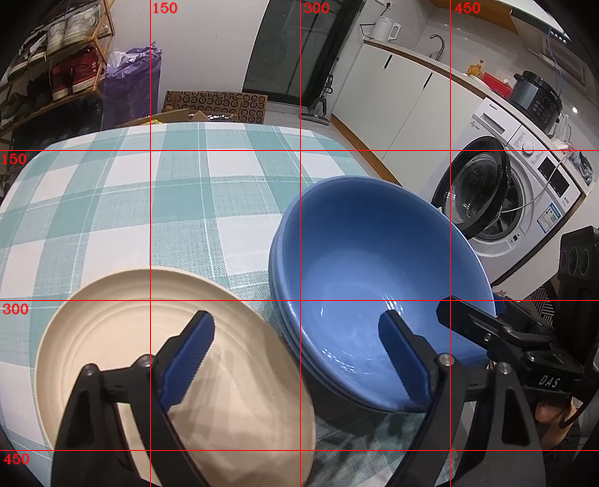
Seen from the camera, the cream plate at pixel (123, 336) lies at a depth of 0.125 m.
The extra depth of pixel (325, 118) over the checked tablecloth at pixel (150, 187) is 1.530 m.
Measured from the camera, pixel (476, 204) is 0.759 m away.
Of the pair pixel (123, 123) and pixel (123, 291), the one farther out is pixel (123, 123).
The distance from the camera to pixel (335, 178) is 0.158 m.
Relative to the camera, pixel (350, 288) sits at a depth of 0.193 m.
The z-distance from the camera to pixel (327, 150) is 0.420 m.
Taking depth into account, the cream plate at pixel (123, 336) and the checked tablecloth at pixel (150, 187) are 0.182 m apart.
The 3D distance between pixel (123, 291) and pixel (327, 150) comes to 0.411 m.
